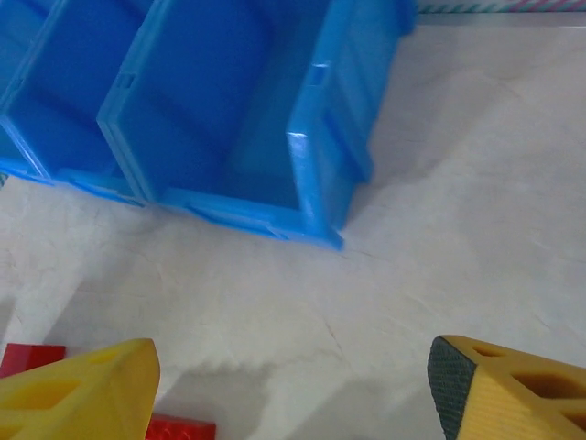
### What is the true 3D distance from the spot at pixel [452, 222] to the spot at pixel [286, 168]?
A: 87 mm
B: 207 mm
C: 134 mm
D: 320 mm
C

### Pick the farther one: the spot at pixel [208, 206] or the spot at pixel [286, 168].
A: the spot at pixel [208, 206]
B: the spot at pixel [286, 168]
B

### Find the depth of the spot at pixel [416, 200].
A: 518 mm
B: 247 mm
C: 1088 mm
D: 2284 mm
B

### Camera-to-spot at pixel [111, 95] range?
A: 552 mm
B: 365 mm
C: 160 mm
D: 242 mm
D

### In the actual world, the spot at pixel [111, 95] is how far from the spot at pixel [362, 71]?
A: 82 mm
B: 169 mm
B

